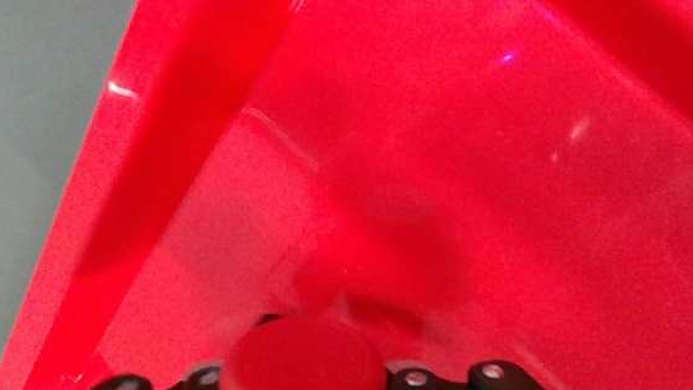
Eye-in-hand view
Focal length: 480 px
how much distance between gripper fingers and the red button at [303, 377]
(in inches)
2.5 in
